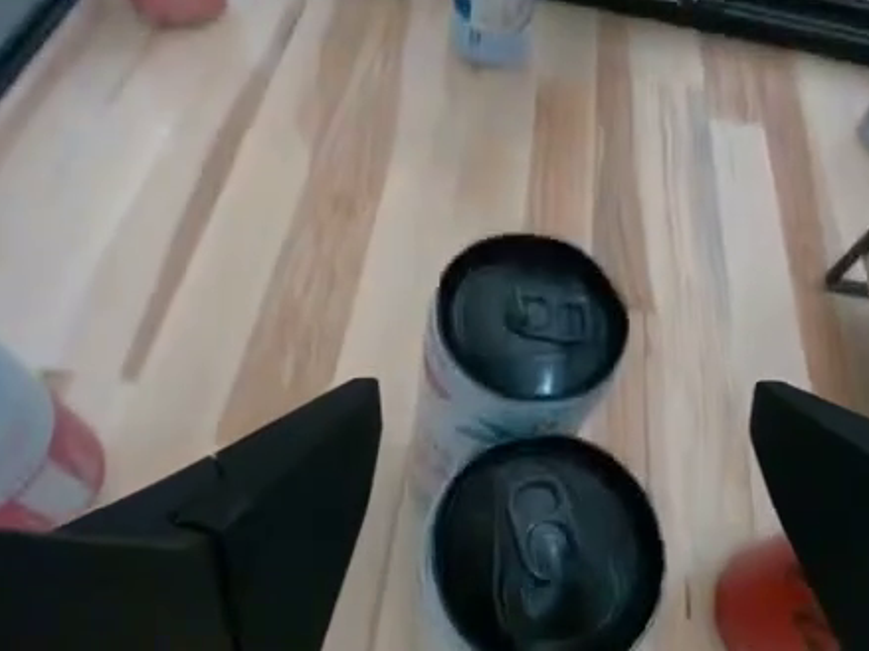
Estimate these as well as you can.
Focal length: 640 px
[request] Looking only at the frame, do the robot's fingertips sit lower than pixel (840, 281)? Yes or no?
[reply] Yes.
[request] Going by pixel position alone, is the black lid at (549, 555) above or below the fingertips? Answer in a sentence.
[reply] In the camera image, the black lid at (549, 555) is below the fingertips.
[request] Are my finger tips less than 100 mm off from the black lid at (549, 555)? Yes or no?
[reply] Yes
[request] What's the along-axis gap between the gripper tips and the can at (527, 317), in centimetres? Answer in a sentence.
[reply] Along where the gripper points, the separation between its tips and the can at (527, 317) is 6.9 cm.
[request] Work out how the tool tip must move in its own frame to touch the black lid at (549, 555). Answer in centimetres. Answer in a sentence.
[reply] The TCP reaches the black lid at (549, 555) after a tool-frame translation of 0.2 cm left, 4.5 cm down and 1.4 cm forward.
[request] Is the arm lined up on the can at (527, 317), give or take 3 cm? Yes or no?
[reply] Yes
